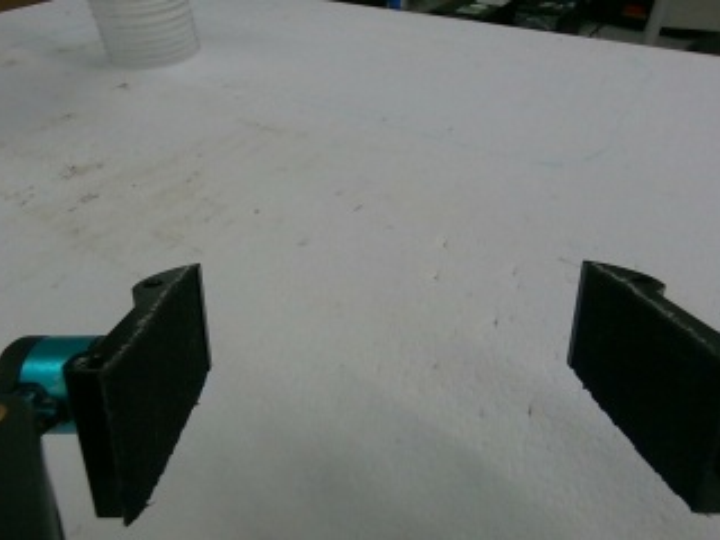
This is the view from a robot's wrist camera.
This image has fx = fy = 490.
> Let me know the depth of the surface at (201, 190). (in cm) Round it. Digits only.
23
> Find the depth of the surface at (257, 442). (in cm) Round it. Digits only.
13
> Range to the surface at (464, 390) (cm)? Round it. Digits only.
15
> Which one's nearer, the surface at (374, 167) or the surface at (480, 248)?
surface at (480, 248)
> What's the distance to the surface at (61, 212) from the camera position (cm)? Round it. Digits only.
22
